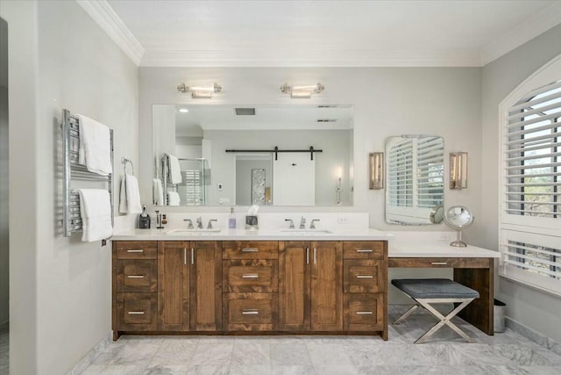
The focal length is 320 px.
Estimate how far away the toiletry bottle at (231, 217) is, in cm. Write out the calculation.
Edges: (232, 207), (232, 229)
Real span ≈ 21.3 cm
Apparent span = 229 - 207 = 22 px
Depth = focal length × real span / apparent span = 320 × 21.3 / 22 = 309.8 cm
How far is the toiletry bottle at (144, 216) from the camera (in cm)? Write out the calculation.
Edges: (143, 205), (143, 229)
Real span ≈ 22.0 cm
Apparent span = 229 - 205 = 24 px
Depth = focal length × real span / apparent span = 320 × 22.0 / 24 = 293.3 cm
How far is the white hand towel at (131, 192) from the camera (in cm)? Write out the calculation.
Edges: (130, 174), (130, 214)
Real span ≈ 33.7 cm
Apparent span = 214 - 174 = 40 px
Depth = focal length × real span / apparent span = 320 × 33.7 / 40 = 269.6 cm
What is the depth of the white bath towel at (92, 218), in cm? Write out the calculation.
Edges: (92, 188), (97, 241)
Real span ≈ 34.6 cm
Apparent span = √((97 - 92)² + (241 - 188)²) = 53 px
Depth = focal length × real span / apparent span = 320 × 34.6 / 53 = 208.9 cm
